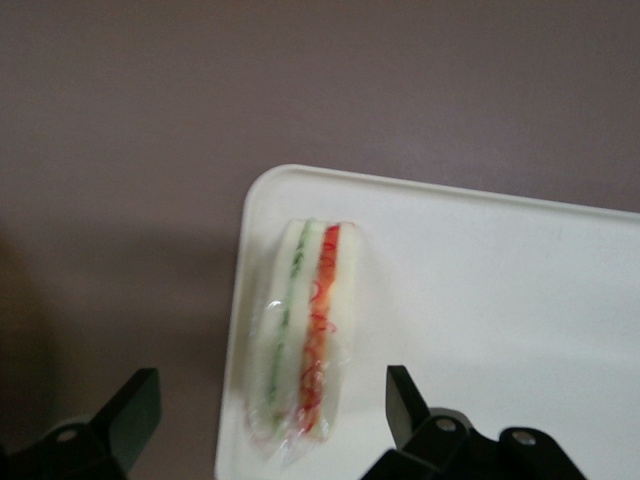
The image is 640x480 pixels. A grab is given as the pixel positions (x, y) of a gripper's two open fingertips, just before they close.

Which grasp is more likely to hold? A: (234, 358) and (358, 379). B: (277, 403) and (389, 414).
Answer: A

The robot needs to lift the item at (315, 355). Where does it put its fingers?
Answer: [[248, 318], [357, 349]]

